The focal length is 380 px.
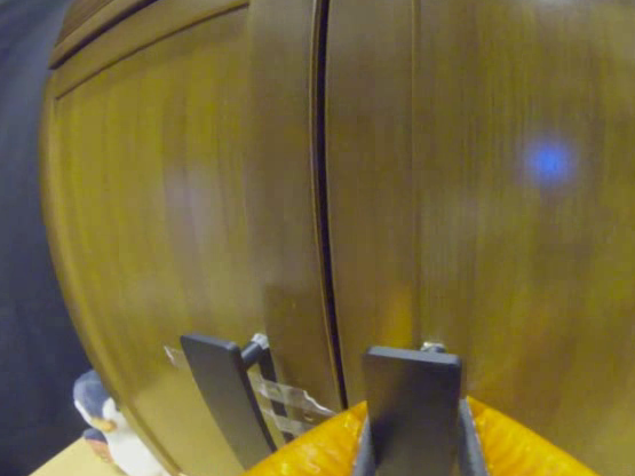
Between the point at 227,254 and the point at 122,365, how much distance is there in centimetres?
20.2

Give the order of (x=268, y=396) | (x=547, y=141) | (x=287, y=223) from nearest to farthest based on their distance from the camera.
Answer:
(x=547, y=141) → (x=287, y=223) → (x=268, y=396)

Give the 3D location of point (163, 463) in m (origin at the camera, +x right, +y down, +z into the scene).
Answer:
(-0.214, 0.295, 0.341)

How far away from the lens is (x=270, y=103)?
13.1cm

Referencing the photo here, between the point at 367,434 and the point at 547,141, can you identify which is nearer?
the point at 547,141

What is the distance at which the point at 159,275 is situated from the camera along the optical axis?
7.78 inches

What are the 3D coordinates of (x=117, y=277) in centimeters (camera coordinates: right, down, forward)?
(-13.9, 2.6, 22.3)

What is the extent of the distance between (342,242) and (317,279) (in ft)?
0.071

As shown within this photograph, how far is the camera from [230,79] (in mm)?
139

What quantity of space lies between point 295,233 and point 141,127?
11.7cm

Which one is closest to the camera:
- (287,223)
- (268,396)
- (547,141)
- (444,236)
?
(547,141)

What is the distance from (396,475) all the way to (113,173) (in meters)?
0.231

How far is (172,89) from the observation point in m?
0.159

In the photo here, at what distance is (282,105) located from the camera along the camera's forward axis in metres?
0.128

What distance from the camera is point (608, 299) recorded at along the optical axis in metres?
0.093

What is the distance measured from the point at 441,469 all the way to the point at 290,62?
7.24 inches

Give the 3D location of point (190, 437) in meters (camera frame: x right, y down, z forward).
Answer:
(-0.124, 0.188, 0.264)

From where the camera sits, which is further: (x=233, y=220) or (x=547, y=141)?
(x=233, y=220)

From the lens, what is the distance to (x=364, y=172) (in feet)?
0.396

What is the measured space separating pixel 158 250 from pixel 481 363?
172 millimetres

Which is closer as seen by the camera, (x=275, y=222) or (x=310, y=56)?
(x=310, y=56)

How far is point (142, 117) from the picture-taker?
0.174 metres

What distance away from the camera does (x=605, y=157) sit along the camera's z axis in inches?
3.29
